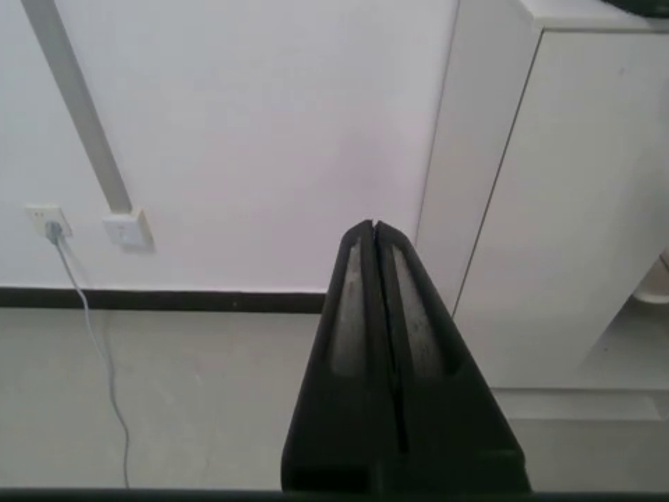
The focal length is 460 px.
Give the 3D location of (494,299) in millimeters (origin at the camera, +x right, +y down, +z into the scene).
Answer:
(209, 64, 592)

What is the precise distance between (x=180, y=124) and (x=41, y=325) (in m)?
0.59

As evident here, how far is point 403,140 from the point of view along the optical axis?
70.9 cm

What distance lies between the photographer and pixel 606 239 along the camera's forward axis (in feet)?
1.70

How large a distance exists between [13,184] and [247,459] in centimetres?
62.6

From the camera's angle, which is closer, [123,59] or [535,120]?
[535,120]

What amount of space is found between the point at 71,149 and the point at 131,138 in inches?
4.02

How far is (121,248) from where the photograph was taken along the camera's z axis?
864 mm

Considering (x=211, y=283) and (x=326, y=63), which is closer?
(x=326, y=63)

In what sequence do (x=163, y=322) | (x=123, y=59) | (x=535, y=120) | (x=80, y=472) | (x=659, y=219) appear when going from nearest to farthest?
1. (x=535, y=120)
2. (x=659, y=219)
3. (x=123, y=59)
4. (x=80, y=472)
5. (x=163, y=322)

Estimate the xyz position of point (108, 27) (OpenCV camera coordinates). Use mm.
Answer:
(-300, -295, 591)

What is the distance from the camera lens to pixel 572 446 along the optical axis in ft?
2.77

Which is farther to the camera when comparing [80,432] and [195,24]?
[80,432]

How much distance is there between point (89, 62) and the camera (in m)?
0.62

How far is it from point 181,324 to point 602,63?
87.2cm

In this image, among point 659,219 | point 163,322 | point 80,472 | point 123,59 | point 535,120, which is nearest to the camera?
point 535,120

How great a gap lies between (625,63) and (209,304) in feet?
2.73

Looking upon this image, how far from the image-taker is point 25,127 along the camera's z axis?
68.7cm

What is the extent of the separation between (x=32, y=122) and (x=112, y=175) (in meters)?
0.13

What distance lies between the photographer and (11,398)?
33.67 inches

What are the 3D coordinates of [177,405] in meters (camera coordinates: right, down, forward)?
(-0.304, 0.298, 0.860)

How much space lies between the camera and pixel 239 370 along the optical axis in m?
0.91

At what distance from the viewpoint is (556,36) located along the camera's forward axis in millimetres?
355
